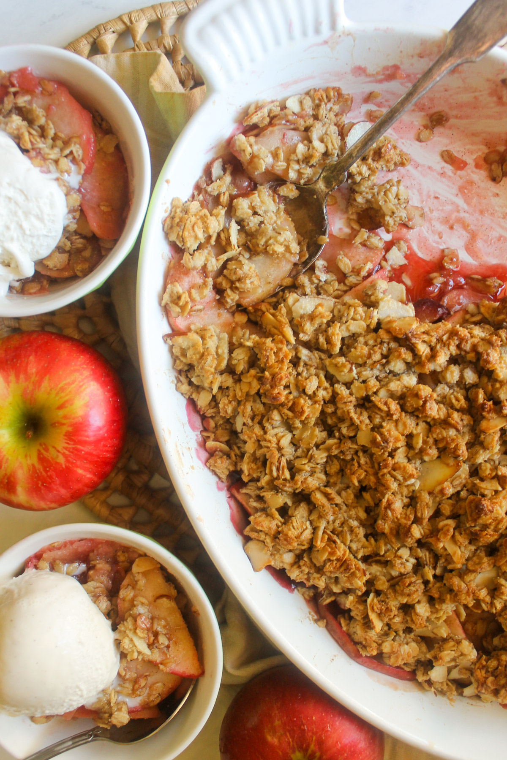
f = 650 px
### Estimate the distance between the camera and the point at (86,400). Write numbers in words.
Thirty-one centimetres.

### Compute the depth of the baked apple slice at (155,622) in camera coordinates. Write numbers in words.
Thirty-one centimetres.

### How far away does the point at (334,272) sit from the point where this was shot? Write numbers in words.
Thirty-three centimetres.

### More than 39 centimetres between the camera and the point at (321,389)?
Nope.

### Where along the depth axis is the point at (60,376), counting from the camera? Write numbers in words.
Thirty-one centimetres.

